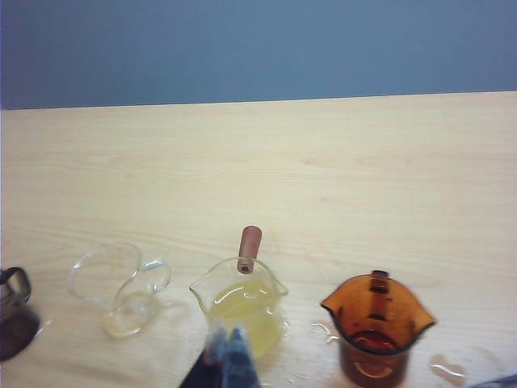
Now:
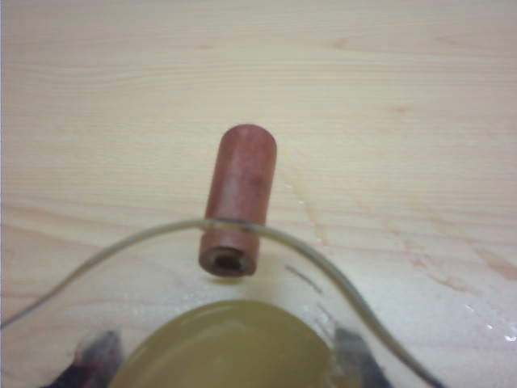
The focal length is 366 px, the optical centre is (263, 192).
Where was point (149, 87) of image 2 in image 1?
[218, 184]
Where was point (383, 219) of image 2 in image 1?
[302, 244]
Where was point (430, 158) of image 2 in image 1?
[328, 221]
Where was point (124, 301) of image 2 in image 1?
[212, 268]
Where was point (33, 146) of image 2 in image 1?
[172, 212]
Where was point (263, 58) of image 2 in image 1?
[271, 169]
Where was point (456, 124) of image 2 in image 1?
[345, 206]
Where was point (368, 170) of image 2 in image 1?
[303, 226]
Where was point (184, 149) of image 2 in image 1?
[232, 215]
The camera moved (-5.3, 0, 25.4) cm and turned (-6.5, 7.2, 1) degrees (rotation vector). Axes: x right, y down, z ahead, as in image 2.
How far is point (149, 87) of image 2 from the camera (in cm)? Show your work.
In image 1: (218, 184)
Lens distortion: small
Corrected for the turn = (218, 184) rotated by (6.5, -7.2, -1) degrees = (169, 143)
Shift in y = 143 − 87 = 56 px
Pixels from centre = 143 − 192 = -49 px
Depth = (focal length × move down − pixels from centre × move ahead) / shift = (366 × 0 − (-49) × 25.4) / 56 = (0 − (-1244.6)) / 56 = 1244.6 / 56 = 22.2 cm
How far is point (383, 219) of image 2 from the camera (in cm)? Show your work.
In image 1: (302, 244)
Lens distortion: small
Corrected for the turn = (302, 244) rotated by (6.5, -7.2, -1) degrees = (256, 202)
Shift in x = 256 − 383 = -127 px
Pixels from centre = 256 − 263 = -7 px
Depth = (focal length × move right − pixels from centre × move ahead) / shift = (366 × (-5.3) − (-7) × 25.4) / (-127) = (-1939.8 − (-177.8)) / (-127) = -1762 / (-127) = 13.9 cm
